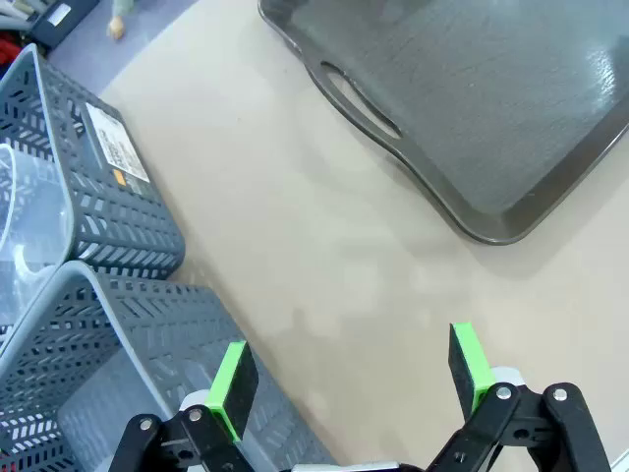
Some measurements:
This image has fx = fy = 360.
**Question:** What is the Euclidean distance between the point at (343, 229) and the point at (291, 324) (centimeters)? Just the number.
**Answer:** 8

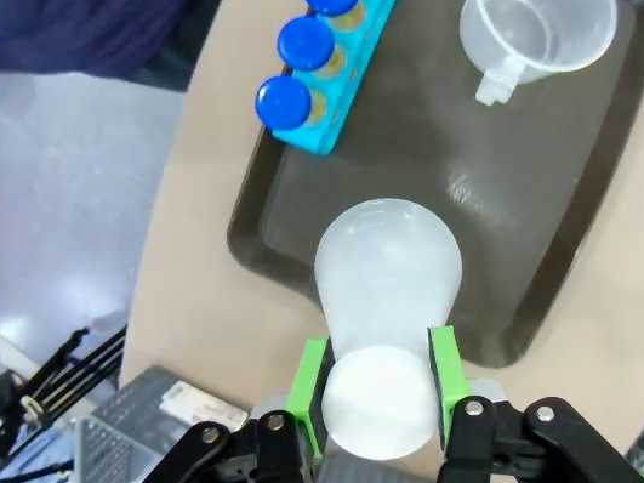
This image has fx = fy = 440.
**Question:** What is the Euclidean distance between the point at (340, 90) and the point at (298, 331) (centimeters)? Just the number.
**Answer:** 23

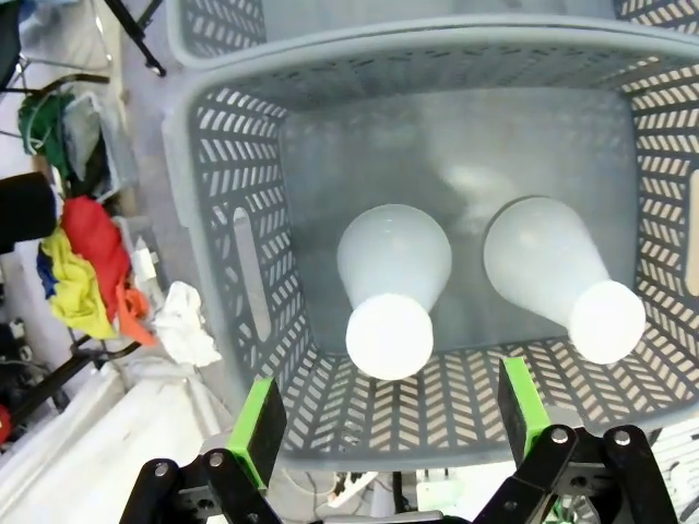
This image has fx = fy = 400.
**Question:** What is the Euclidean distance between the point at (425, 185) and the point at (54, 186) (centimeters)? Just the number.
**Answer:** 141

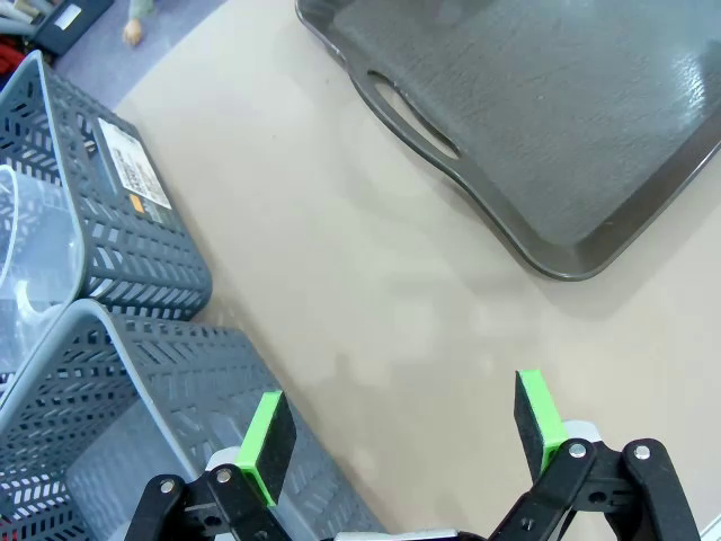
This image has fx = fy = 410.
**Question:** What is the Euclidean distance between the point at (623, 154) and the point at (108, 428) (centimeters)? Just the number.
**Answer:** 44

